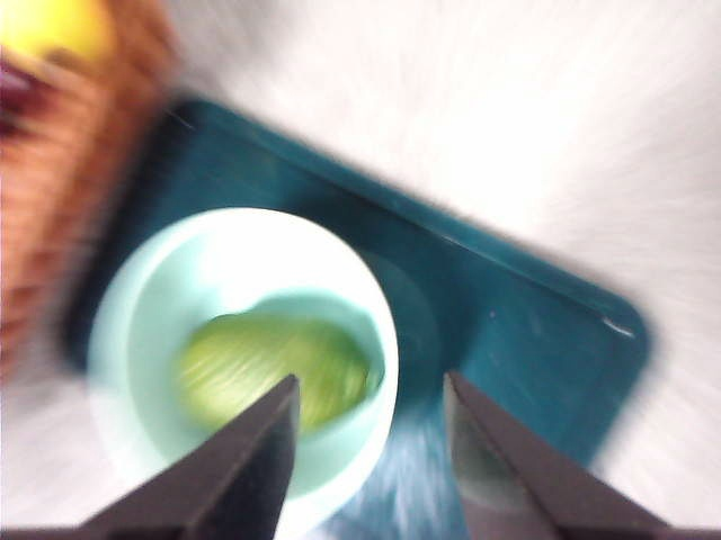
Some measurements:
(1) Which side of the fingers is the dark tray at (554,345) on, and how far over?
Solution: right by 3.0 inches
(2) how far till the fingertips are even with the bowl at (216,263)
Solution: ~4.0 inches
(3) Find the depth of the basket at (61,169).
Solution: ~9.1 inches
(4) In image terms, is the bowl left of the end effector?
Solution: yes
(5) Tell me the up/down offset of the basket relative to the end effector's line of sight in the wrist image.
Solution: up by 1.2 inches
(6) Tell me the distance from the camera to the dark tray.
Solution: ~8.4 inches
(7) How much lateral travel brings the tool tip in line with the basket?
Solution: left by 5.5 inches
